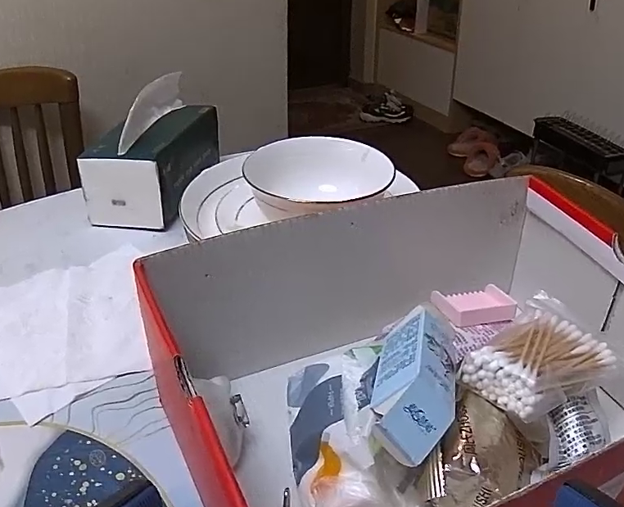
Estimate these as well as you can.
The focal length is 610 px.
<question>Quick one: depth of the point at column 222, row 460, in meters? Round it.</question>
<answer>Roughly 0.21 meters</answer>
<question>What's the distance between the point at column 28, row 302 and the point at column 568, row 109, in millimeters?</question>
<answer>Roughly 2078 millimeters</answer>
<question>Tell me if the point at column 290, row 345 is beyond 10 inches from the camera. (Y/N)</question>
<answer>Y</answer>
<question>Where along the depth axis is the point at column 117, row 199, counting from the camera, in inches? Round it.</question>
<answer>Roughly 22 inches</answer>
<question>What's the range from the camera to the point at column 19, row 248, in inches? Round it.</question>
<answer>Roughly 22 inches</answer>
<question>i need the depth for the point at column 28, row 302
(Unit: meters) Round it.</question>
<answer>Roughly 0.47 meters</answer>
